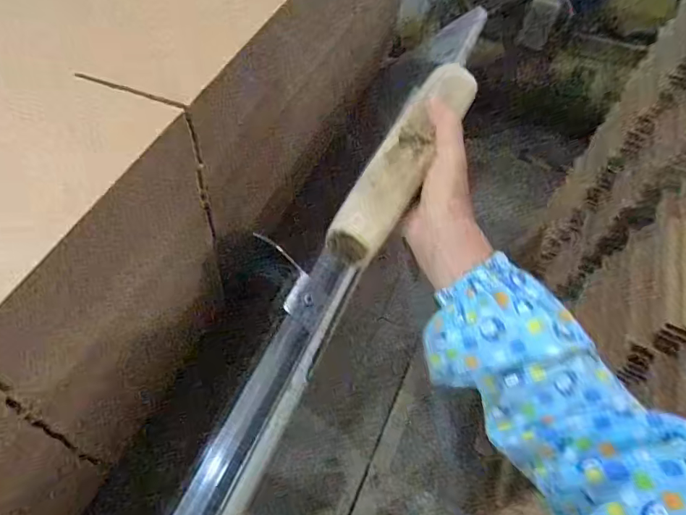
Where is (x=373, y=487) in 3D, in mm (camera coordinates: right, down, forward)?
(85, 652, 1294)

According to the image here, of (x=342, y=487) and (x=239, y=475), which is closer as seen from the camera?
(x=239, y=475)

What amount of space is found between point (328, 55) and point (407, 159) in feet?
1.230

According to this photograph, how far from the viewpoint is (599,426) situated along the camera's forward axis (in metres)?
0.329

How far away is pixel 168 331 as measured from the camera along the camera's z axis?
49.5cm

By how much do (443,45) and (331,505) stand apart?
1134mm

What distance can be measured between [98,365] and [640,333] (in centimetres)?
69.3

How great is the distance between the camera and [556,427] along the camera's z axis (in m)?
0.345

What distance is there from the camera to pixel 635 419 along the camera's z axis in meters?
0.329

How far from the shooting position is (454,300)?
1.252 ft

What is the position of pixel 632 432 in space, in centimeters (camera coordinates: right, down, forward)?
(19.7, 12.0, 32.3)

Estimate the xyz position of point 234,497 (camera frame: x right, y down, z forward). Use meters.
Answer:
(-0.093, 0.203, 0.379)

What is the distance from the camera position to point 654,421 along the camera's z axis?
0.327m

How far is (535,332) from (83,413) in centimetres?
40.2

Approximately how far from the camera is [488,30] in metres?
1.846

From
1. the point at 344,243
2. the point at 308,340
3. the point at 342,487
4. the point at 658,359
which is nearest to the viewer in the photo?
the point at 344,243

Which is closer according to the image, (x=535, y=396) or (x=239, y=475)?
(x=535, y=396)

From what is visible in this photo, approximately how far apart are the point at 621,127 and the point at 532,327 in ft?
3.099

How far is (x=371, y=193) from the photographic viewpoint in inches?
15.11

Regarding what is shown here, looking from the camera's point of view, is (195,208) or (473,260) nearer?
(473,260)

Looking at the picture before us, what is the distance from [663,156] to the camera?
0.885 m

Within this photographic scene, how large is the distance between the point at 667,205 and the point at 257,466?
79.7 cm

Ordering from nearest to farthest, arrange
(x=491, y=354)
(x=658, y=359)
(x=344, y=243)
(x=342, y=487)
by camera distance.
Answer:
(x=491, y=354) < (x=344, y=243) < (x=658, y=359) < (x=342, y=487)
